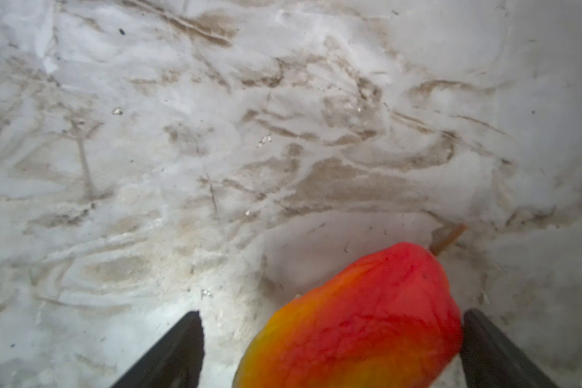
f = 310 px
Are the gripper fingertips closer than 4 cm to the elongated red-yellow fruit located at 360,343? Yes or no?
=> Yes.
